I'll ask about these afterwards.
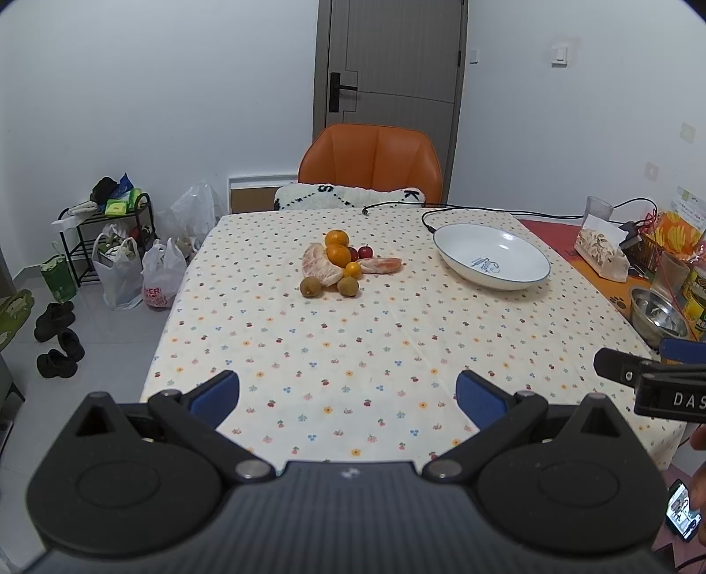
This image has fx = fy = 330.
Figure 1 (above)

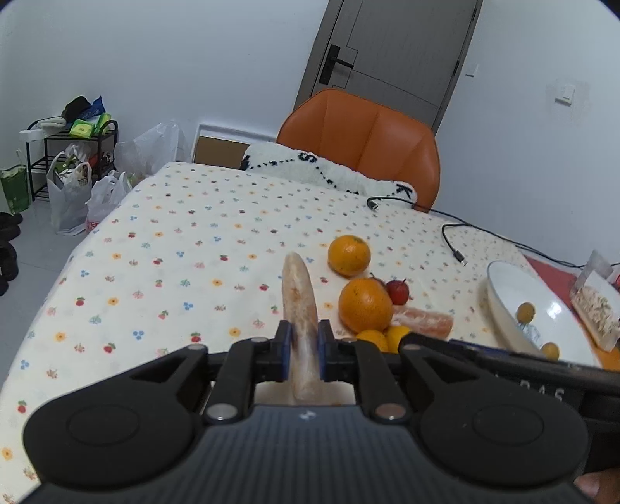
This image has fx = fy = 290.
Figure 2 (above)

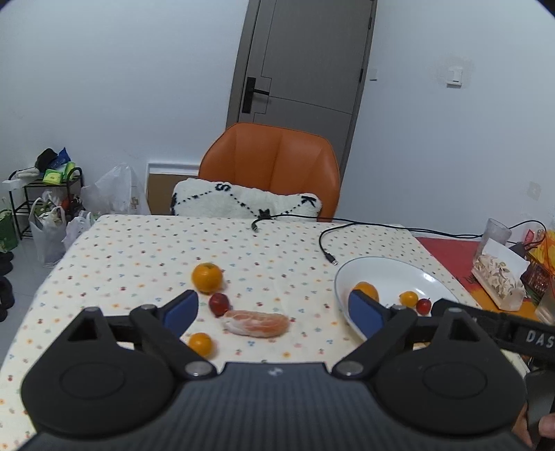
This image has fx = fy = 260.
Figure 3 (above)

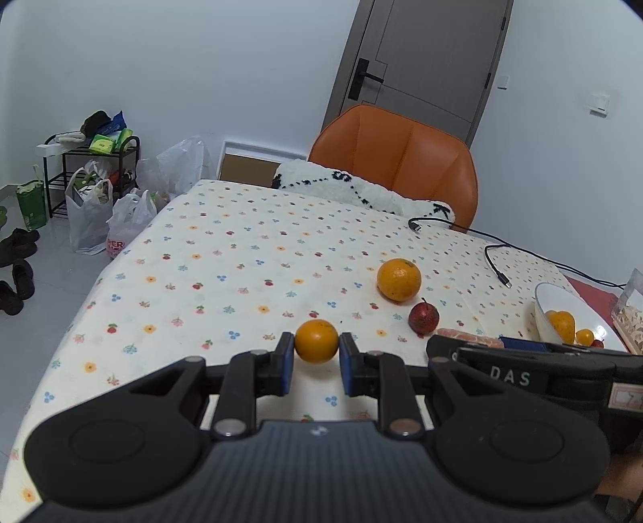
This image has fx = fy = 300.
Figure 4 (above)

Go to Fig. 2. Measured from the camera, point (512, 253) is 50cm away.
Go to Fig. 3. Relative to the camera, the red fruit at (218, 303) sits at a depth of 27cm.
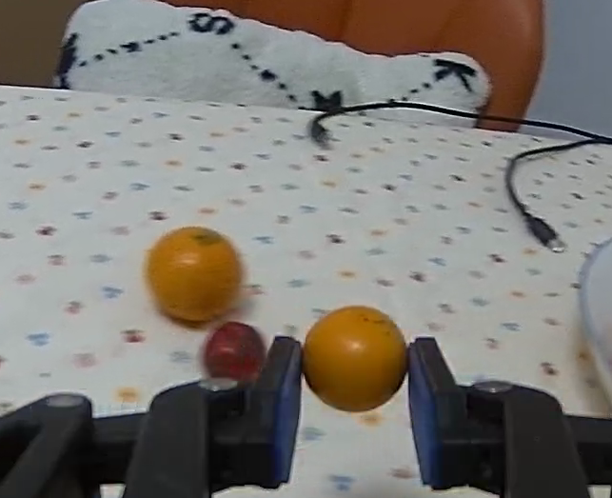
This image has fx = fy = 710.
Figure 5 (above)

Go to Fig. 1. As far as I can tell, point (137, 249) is 152cm from the camera.
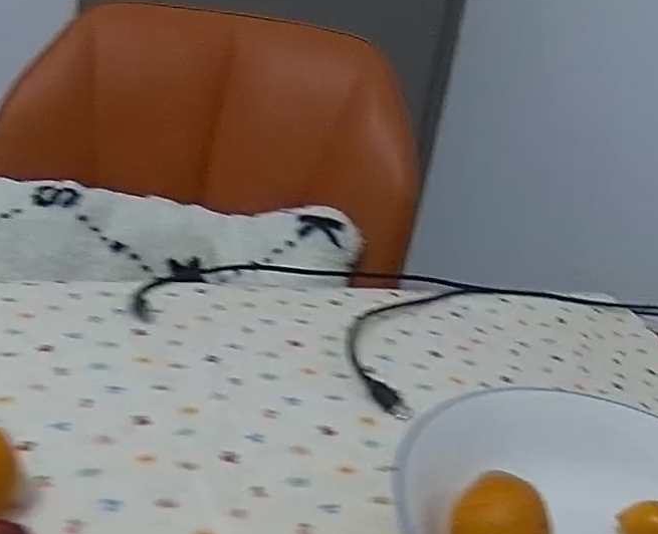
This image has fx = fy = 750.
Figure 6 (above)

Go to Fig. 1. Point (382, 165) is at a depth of 105cm.
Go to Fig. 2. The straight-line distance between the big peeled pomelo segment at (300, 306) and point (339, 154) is 74cm.
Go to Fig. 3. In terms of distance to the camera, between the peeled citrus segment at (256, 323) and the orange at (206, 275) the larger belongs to the orange.
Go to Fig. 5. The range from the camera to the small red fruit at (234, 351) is 25cm.
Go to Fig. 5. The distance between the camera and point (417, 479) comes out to 24cm.
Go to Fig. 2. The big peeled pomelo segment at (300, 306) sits 15cm from the camera.
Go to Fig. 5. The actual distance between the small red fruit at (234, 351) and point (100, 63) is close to 54cm.
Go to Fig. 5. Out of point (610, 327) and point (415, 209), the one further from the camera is point (415, 209).
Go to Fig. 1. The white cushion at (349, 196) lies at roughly 99cm from the camera.
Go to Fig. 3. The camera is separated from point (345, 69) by 145cm.
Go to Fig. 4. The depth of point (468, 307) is 28cm.
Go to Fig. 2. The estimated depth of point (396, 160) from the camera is 77cm.
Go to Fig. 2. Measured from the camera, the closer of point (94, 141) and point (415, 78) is point (94, 141).
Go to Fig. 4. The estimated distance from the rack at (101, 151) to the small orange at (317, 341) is 160cm.
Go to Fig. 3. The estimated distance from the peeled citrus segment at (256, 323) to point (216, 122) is 149cm.
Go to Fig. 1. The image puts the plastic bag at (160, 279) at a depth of 139cm.
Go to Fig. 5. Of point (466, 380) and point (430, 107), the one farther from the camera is point (430, 107).
